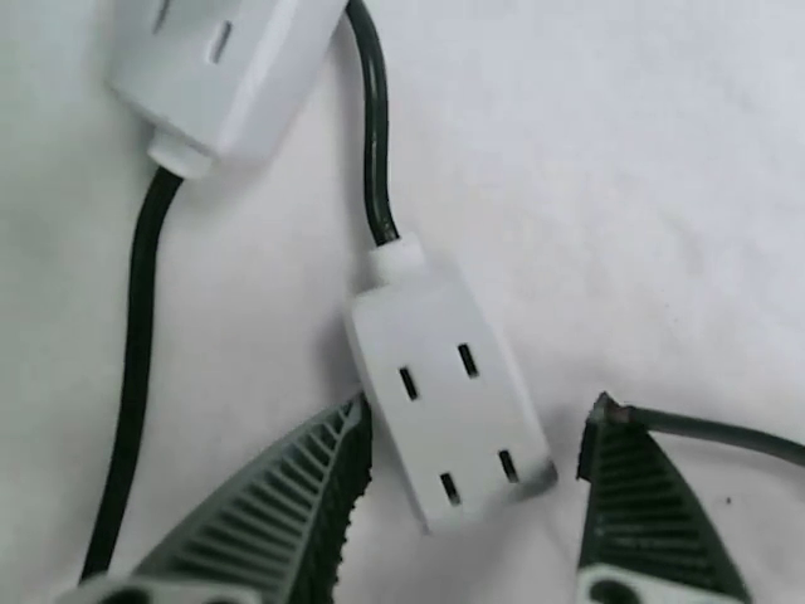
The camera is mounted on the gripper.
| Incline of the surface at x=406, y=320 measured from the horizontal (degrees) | 15 deg |
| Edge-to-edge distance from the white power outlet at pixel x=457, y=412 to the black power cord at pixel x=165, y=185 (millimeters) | 42 mm |
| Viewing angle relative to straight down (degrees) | 9 deg |
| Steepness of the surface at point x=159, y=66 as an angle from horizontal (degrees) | 16 deg |
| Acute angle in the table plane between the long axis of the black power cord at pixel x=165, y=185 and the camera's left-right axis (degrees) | 77 deg |
